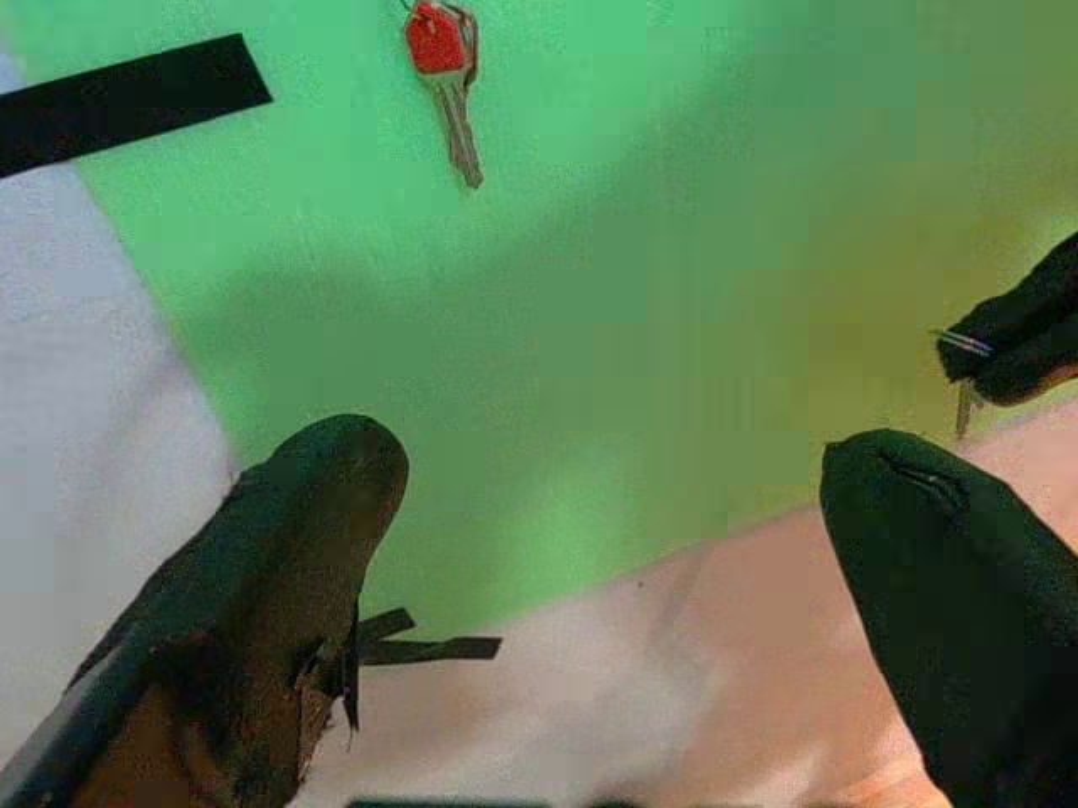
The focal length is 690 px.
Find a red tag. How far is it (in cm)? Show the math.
Location: (435, 42)
Endpoints: (410, 45), (458, 31)
Size in pixels = √((458 - 410)² + (45 - 31)²) = 50 px
Real size ≈ 1.4 cm
Depth = focal length × real size / size in pixels = 690 × 1.4 / 50 = 19.3 cm
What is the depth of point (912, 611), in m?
0.076
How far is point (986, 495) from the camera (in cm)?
7.3
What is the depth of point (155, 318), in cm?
21.2
